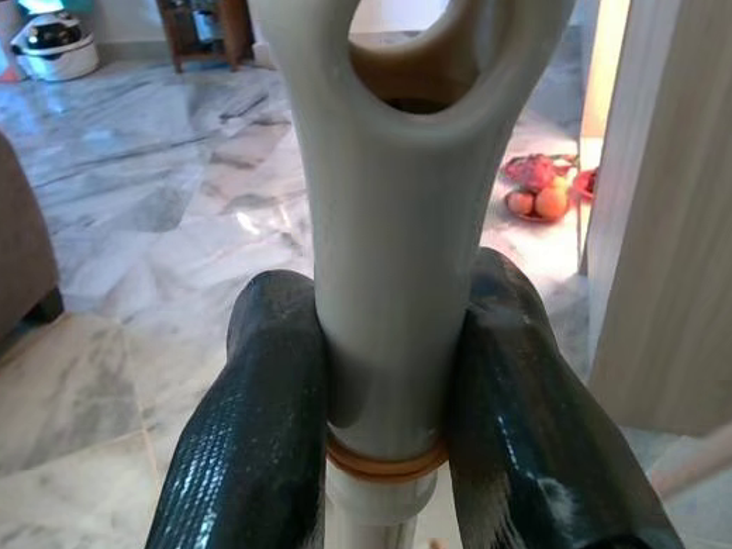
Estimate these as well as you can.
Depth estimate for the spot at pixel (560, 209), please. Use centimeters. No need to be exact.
Close to 140 centimeters.

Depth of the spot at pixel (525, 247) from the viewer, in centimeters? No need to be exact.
I'd say 136 centimeters.

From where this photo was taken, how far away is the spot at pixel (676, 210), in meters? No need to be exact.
Maybe 0.73 meters.

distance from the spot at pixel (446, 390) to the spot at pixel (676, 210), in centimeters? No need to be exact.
I get 75 centimeters.

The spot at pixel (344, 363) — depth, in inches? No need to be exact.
3 inches from the camera.

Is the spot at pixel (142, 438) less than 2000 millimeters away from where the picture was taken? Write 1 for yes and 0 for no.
1

